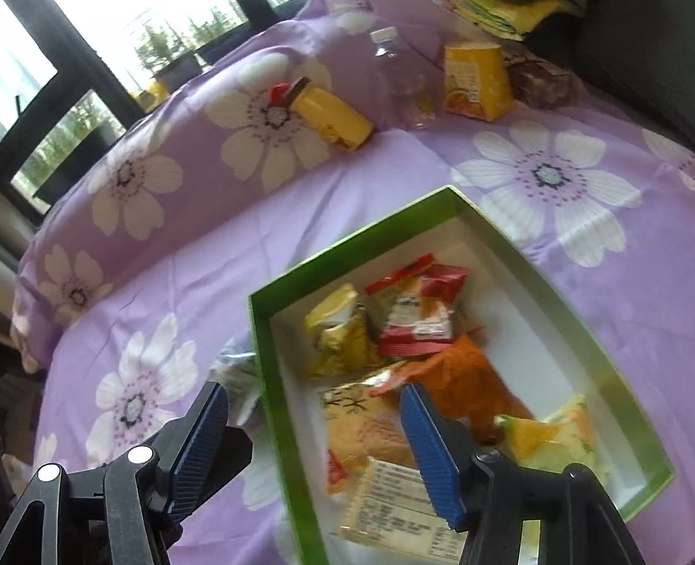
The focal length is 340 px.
Has the point at (367,23) got more than 20 cm of space between it and the camera?
Yes
distance camera the point at (324,158)
Use cm.
52.8
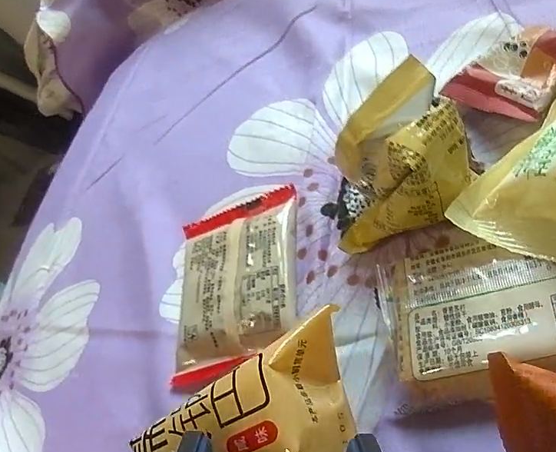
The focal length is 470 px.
Has the point at (457,182) got more than 30 cm of space between it and the camera?
No
distance camera the point at (451,377)
Use cm.
14.4
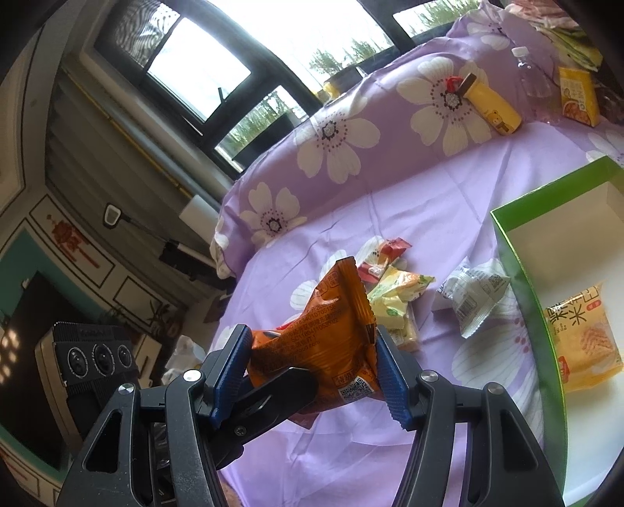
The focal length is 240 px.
Has the point at (170,347) got more than 100 cm of space between it and the camera?
Yes
distance camera the point at (382,403)
Use cm.
21.1
